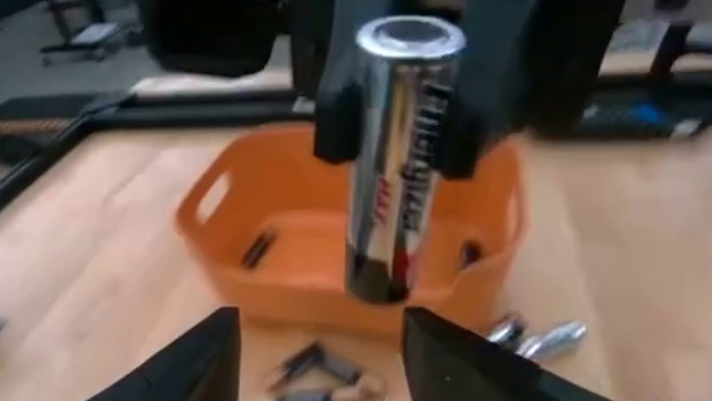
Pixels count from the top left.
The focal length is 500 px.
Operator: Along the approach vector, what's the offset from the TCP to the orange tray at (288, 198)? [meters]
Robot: 0.289m
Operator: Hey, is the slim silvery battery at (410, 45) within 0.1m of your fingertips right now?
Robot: Yes
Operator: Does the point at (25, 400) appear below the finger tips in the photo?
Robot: Yes
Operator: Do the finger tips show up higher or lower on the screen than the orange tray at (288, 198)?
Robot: Lower
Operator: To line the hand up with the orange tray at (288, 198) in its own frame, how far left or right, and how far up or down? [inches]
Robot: Left by 0.4in, then down by 1.8in
